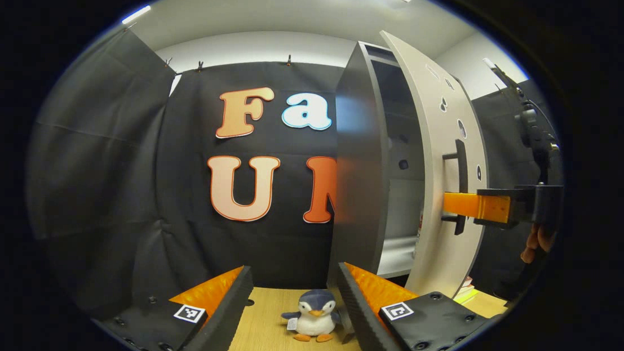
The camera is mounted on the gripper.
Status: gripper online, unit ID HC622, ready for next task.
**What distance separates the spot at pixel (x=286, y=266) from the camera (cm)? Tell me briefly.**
69.7 cm, roughly.

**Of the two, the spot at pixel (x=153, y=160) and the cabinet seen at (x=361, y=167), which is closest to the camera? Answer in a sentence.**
That would be the cabinet seen at (x=361, y=167).

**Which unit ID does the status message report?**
Unit ID HC622

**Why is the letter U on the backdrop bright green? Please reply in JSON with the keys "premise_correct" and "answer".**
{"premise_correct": false, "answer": "The letter U is not green; it is pale pink with a reddish-orange edge."}

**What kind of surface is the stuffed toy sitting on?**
It is sitting on a light wood-coloured surface.

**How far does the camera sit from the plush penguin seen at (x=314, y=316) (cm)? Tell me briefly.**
34.2 cm from the camera.

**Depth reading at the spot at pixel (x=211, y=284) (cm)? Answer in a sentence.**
The camera is 9.0 cm from the spot at pixel (x=211, y=284).

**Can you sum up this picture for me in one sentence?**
A fisheye view shows a plush penguin near a tall grey cabinet with its door open, in front of a black backdrop with big colourful letters, with gripper jaws in the foreground.

